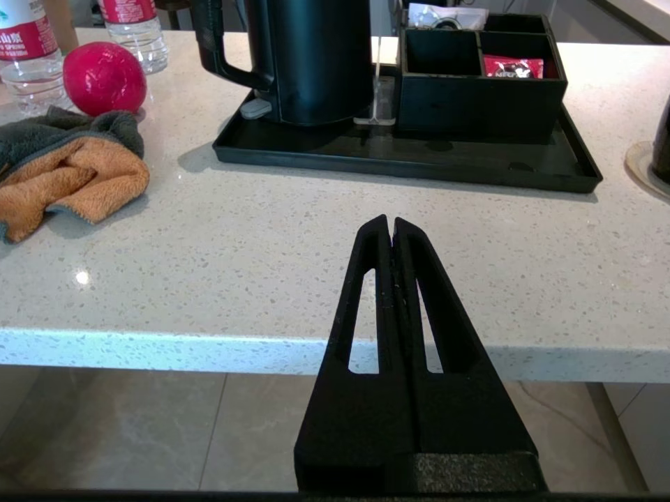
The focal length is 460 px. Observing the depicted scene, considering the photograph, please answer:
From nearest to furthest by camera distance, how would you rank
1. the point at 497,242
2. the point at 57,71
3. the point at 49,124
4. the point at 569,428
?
1. the point at 497,242
2. the point at 49,124
3. the point at 57,71
4. the point at 569,428

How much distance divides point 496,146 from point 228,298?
31.7cm

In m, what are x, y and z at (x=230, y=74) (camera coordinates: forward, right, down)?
(0.430, -0.098, -0.166)

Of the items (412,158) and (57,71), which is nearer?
(412,158)

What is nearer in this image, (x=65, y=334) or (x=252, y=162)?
(x=65, y=334)

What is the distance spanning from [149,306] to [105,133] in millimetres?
208

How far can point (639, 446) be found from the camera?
38.42 inches

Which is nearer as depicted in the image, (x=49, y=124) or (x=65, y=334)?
(x=65, y=334)

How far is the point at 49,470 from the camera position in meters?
1.09

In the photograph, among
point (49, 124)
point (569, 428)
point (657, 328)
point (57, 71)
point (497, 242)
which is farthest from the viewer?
point (569, 428)

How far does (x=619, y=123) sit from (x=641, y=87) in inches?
4.61

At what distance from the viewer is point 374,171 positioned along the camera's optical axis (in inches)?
16.81

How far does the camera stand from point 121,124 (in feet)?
1.42

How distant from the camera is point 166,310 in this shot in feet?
1.01

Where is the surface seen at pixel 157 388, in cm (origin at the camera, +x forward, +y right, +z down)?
(122.9, -48.0, 37.4)

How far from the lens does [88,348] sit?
30.4 cm

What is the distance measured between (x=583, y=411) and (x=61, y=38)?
52.99 inches

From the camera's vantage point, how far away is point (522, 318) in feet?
0.98

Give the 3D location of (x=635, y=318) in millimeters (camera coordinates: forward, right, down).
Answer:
(298, 206, 46)

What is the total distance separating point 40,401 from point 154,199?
44.18 inches

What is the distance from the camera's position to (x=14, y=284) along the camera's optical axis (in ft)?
1.07

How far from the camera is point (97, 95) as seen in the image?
0.46 metres

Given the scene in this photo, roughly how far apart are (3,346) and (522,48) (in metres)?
0.56
